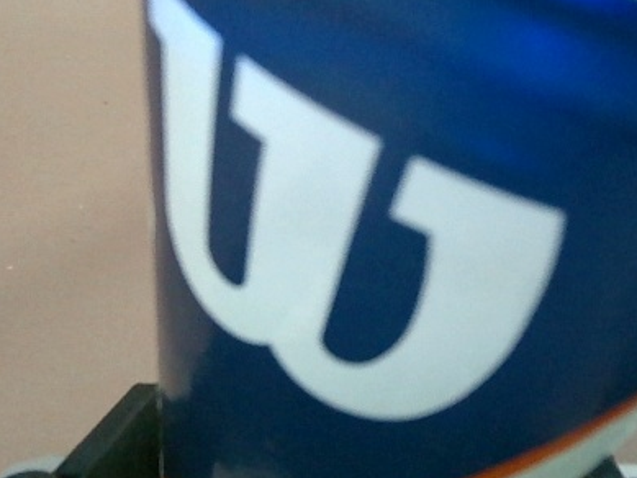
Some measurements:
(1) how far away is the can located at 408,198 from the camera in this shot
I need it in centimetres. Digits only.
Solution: 8.6
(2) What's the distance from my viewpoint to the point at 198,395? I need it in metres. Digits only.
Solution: 0.117
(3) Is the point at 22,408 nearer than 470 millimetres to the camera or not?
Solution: yes
